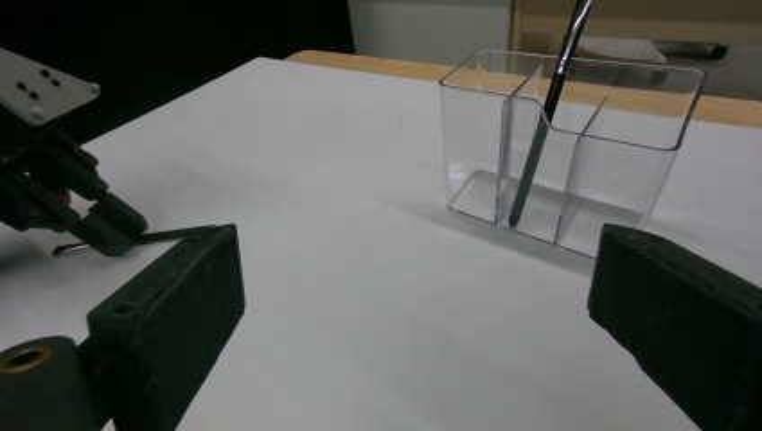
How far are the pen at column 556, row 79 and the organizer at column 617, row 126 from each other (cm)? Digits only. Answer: 5.0
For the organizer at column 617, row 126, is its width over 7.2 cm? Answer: yes
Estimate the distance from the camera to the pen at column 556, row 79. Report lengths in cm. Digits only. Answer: 23.5
